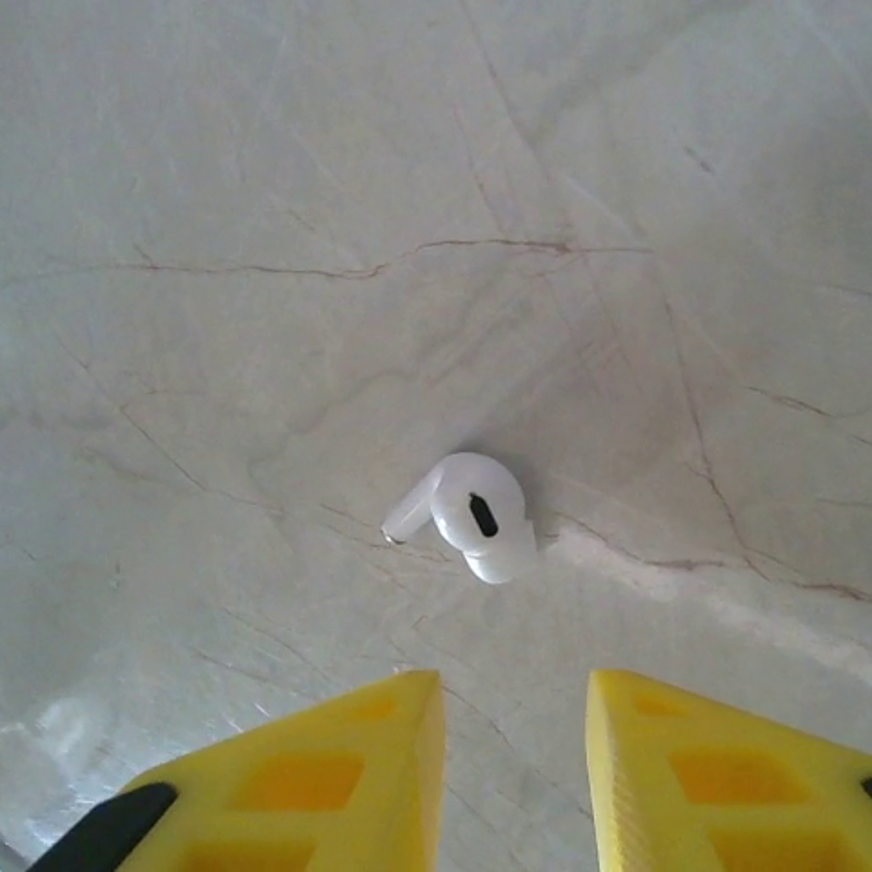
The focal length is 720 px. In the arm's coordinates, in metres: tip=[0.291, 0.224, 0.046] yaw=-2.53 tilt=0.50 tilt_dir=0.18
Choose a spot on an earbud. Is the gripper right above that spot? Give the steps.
Earbud: pixel (471, 498)
Where the gripper would land: (603, 593)
Offset right in the picture ≈ -0.022 m
Offset up in the picture ≈ 0.016 m
Picture right, in the arm's axes = (cos(yaw), sin(yaw)) = (cos(-2.53), sin(-2.53)) = (-0.819, -0.574)
Picture up, in the arm's axes = (-sin(yaw), cos(yaw)) = (0.574, -0.819)
Move = offset right × picture right + offset up × picture up = -0.022 × (-0.819, -0.574) + 0.016 × (0.574, -0.819) = (0.027, 0.000) m
New position = tip + move = (0.291, 0.224) + (0.027, 0.000) = (0.318, 0.224) m
Distance to move = √(0.027² + 0.000²) = 0.027 m
Lined up (within 0.02 m)? 0.027 ≥ 0.02, so no
